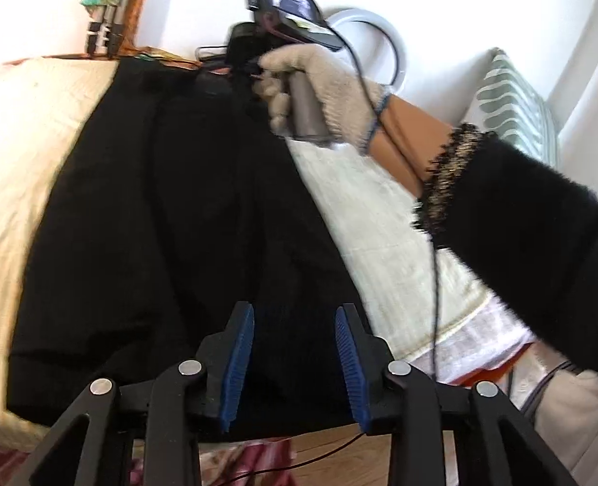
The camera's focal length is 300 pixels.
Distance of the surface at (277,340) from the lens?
roughly 6.7 inches

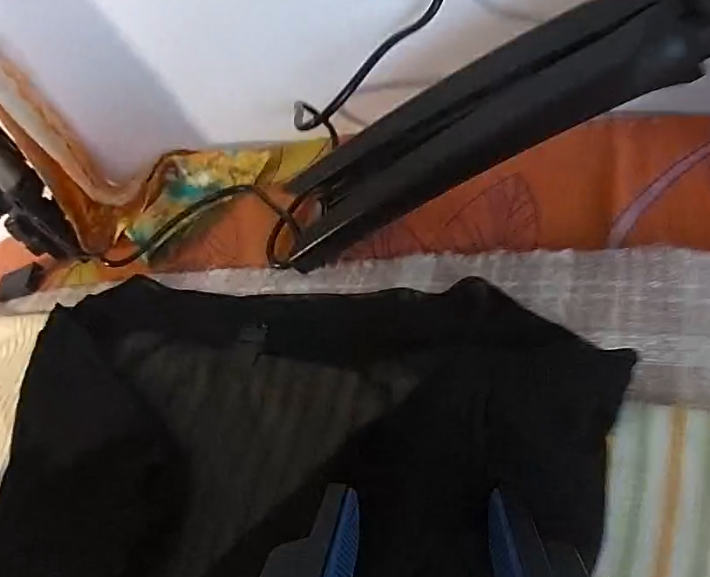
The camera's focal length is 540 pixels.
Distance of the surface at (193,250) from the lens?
roughly 10.2 inches

